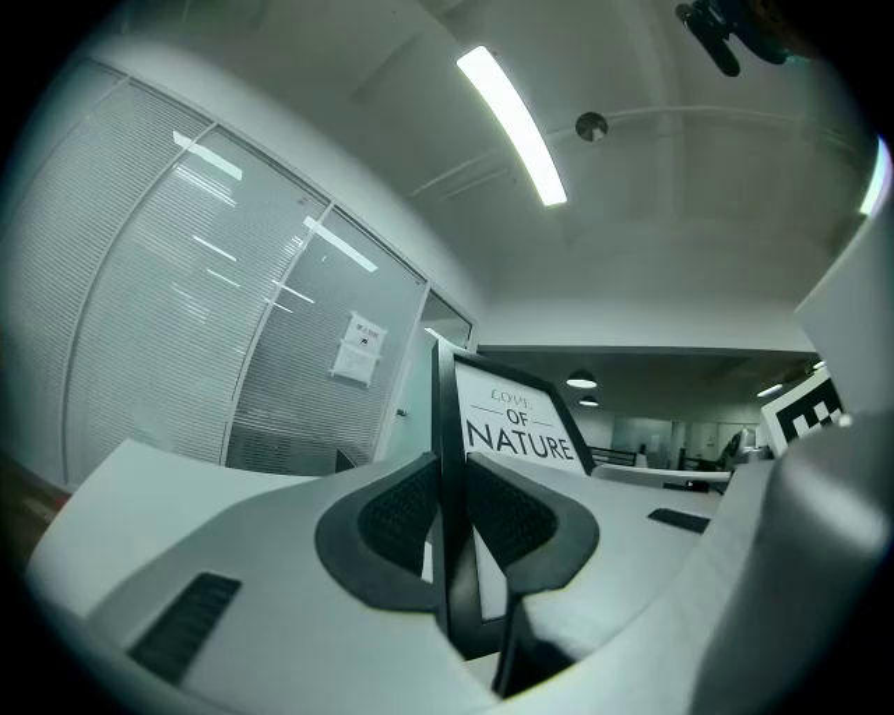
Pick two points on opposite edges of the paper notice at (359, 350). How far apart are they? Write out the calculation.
Real span ≈ 43.0 cm
Opposite edges: (351, 379), (369, 322)
Span in pixels = √((369 − 351)² + (379 − 322)²) = 60 px
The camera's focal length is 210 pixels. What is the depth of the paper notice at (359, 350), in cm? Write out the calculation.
Distance = focal length × real span / span in pixels = 210 × 43.0 / 60 = 150.5 cm
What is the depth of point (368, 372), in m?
1.50
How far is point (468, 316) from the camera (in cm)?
242.4
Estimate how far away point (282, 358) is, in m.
1.05
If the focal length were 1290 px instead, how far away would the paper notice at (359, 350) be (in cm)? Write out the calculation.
Distance = focal length × real span / span in pixels = 1290 × 43.0 / 60 = 924.5 cm
